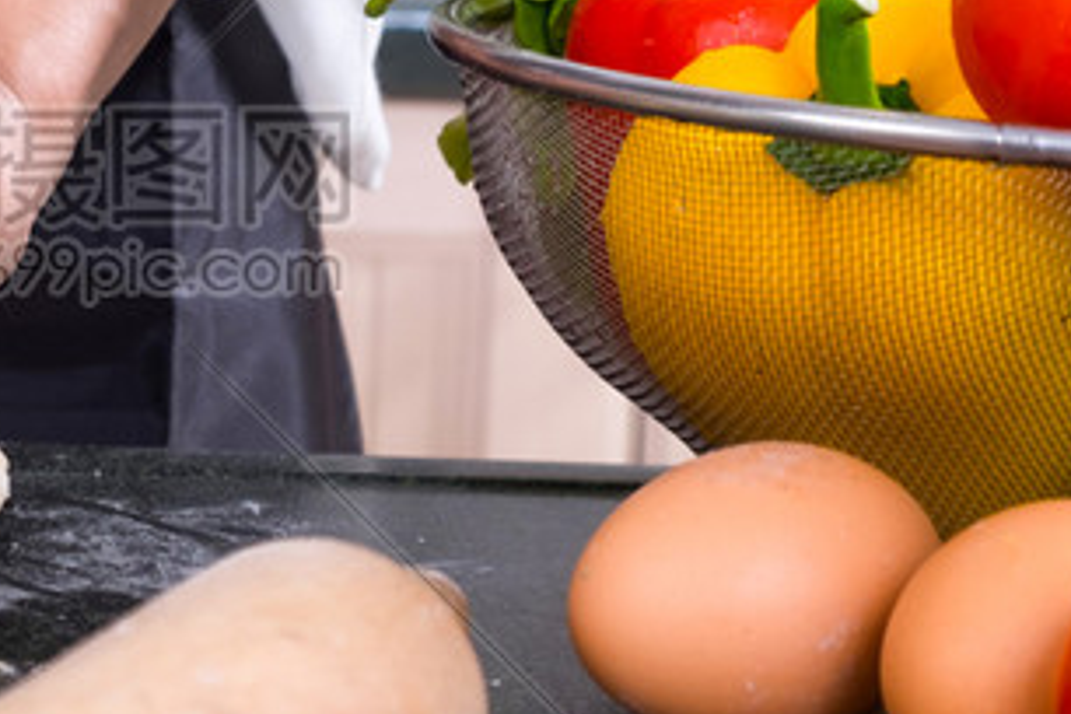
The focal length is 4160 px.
How far off is the brown egg at pixel (747, 593) from the yellow pepper at pixel (869, 295)? approximately 6.5 cm
